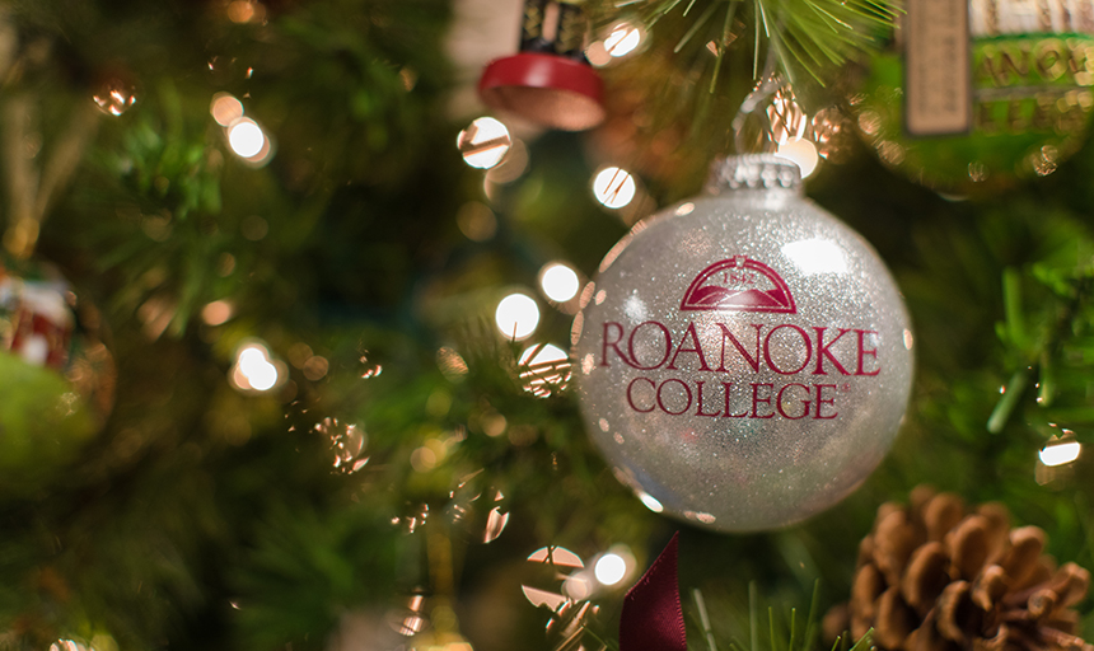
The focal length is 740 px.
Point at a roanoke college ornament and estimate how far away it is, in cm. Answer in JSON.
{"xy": [743, 354], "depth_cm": 17.2}
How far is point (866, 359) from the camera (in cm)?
17.6
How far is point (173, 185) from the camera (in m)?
0.224
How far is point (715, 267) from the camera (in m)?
0.176
